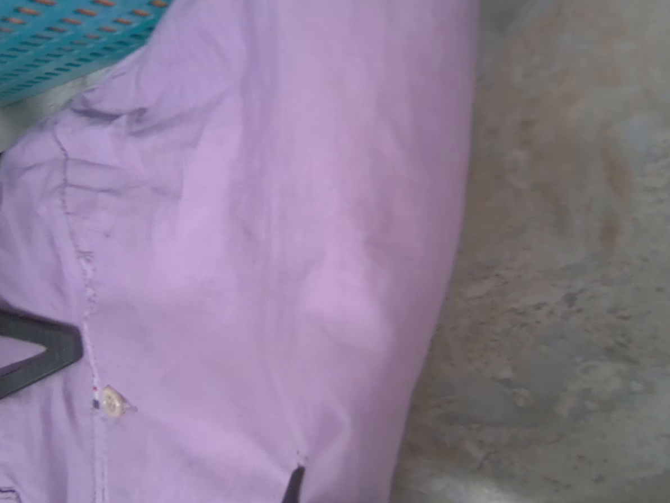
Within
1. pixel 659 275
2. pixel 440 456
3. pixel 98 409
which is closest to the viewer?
pixel 659 275

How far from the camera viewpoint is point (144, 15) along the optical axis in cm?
11.5

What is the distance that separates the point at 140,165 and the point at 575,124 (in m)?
0.143

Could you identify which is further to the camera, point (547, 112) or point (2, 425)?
point (2, 425)

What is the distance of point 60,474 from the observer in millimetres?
187

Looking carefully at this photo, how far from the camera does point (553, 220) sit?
10.5cm

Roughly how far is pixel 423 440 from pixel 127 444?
5.25 inches

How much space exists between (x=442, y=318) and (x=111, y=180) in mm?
138

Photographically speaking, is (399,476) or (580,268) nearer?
(580,268)

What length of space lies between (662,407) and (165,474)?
0.170 metres

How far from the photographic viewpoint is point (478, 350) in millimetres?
117

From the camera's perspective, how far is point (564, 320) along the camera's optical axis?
0.345 feet

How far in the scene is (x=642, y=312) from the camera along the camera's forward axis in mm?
97

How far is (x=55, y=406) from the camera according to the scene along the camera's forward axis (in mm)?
191

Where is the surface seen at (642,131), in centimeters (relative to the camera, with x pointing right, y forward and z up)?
(7.7, 9.6, 2.8)

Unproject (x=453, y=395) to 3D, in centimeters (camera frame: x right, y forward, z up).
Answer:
(3.8, 12.1, -4.3)

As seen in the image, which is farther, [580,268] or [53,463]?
[53,463]

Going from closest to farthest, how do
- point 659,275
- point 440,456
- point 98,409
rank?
point 659,275 < point 440,456 < point 98,409

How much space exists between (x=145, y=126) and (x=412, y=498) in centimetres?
15.5

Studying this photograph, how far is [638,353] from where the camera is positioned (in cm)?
9.7

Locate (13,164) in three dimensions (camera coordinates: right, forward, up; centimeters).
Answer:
(-16.4, 19.2, 4.1)

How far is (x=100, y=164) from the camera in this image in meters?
0.157

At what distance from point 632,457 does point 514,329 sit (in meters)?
0.040
